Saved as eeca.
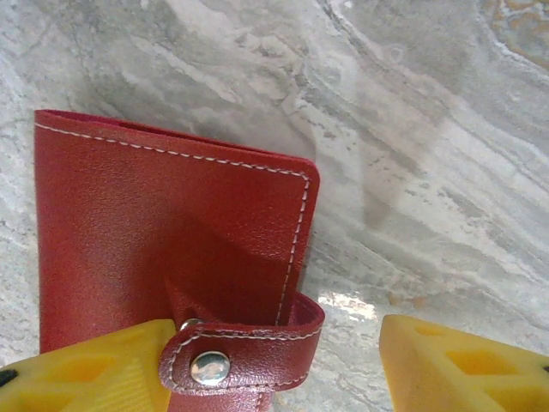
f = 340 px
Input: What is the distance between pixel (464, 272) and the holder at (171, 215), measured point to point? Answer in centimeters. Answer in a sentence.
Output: The holder at (171, 215) lies at a distance from pixel (464, 272) of about 8.5 cm.
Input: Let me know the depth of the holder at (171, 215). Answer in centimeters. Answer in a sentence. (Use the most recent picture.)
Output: The distance between the lens and the holder at (171, 215) is 8.4 cm.
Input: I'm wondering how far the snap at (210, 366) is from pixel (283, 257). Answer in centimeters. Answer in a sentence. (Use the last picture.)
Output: distance from pixel (283, 257) to the snap at (210, 366) is roughly 3.2 cm
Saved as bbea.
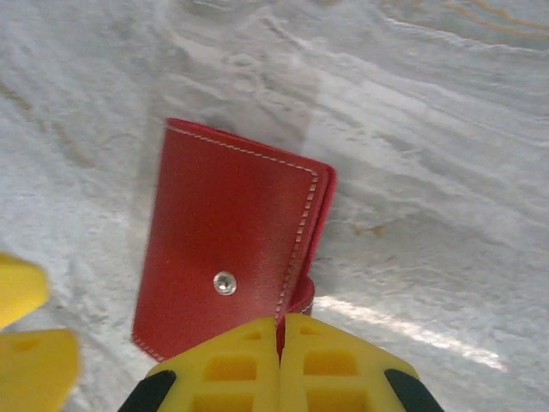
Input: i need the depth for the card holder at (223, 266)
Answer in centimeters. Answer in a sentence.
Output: The camera's distance to the card holder at (223, 266) comes out to 12.9 cm.
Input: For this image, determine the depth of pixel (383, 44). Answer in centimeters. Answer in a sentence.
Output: The distance from the camera to pixel (383, 44) is 11.5 cm.
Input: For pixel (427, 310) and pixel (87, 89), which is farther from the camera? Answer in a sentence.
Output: Of pixel (427, 310) and pixel (87, 89), the one with the larger depth is pixel (87, 89).
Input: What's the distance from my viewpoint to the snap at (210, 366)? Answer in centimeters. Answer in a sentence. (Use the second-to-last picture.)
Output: The depth of the snap at (210, 366) is 8.0 cm.
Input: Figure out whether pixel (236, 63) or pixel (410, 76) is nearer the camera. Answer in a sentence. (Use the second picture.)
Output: Between pixel (410, 76) and pixel (236, 63), the one closer to the camera is pixel (410, 76).
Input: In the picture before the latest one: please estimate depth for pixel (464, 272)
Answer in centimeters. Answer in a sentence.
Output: Seen from the camera, pixel (464, 272) lies at a depth of 9.9 cm.
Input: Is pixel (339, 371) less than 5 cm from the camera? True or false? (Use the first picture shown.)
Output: False
